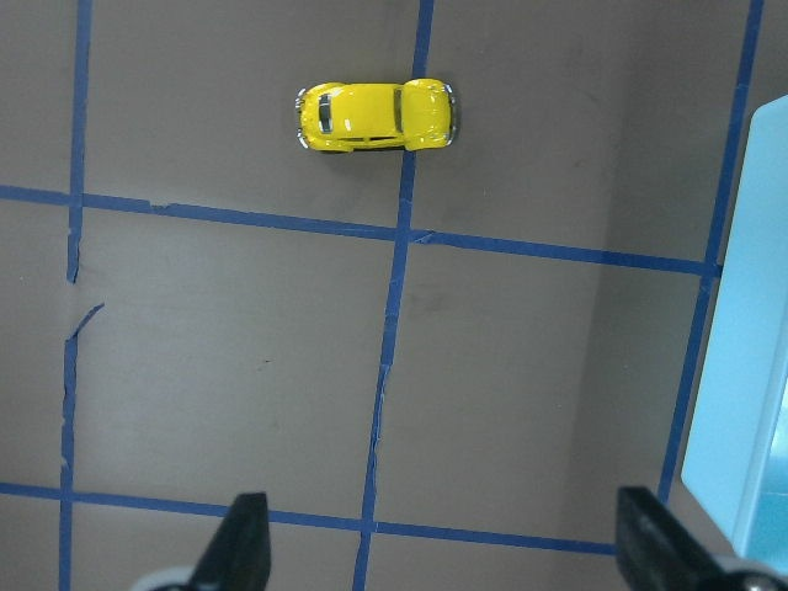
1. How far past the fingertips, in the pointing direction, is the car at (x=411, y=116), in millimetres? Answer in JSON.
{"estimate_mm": 243}
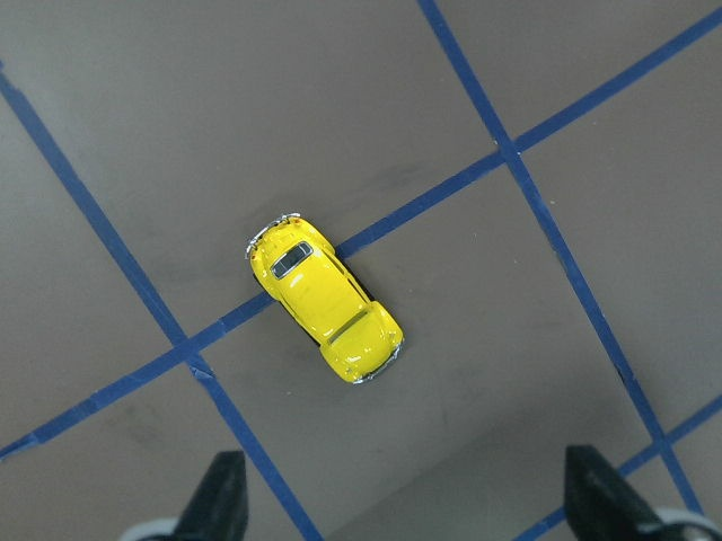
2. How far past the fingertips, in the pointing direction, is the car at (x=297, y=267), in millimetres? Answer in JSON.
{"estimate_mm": 141}
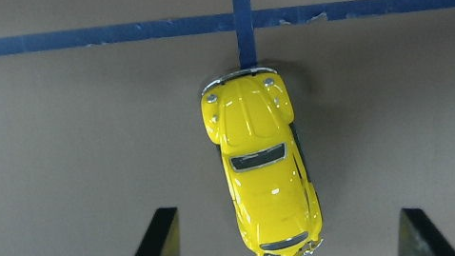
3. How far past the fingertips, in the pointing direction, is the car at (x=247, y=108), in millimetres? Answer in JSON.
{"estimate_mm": 55}
